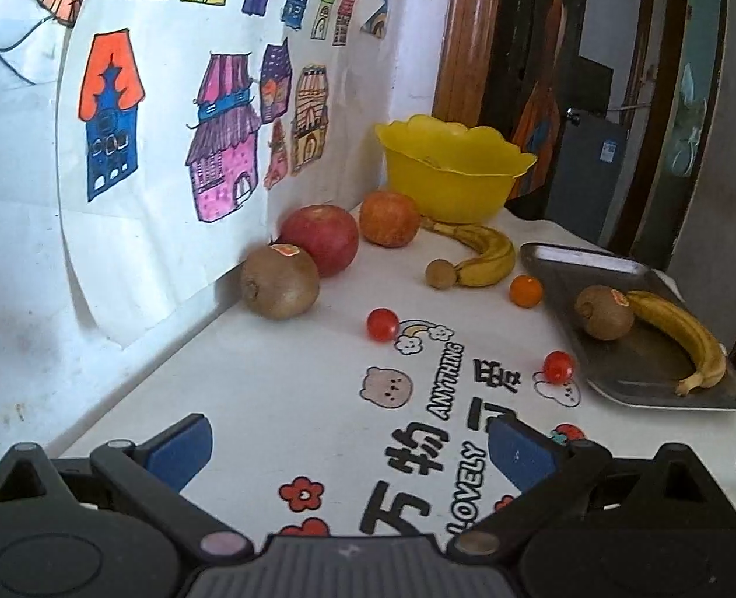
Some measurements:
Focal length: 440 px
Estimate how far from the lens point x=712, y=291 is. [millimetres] approx. 1117 mm
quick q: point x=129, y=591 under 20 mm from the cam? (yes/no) no
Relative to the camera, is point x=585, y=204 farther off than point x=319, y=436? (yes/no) yes
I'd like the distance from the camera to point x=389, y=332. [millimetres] approx. 313 mm
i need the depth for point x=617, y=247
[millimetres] approx. 2271 mm
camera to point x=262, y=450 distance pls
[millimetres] approx. 214 mm
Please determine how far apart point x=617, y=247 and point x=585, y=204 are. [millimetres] approx. 641 mm
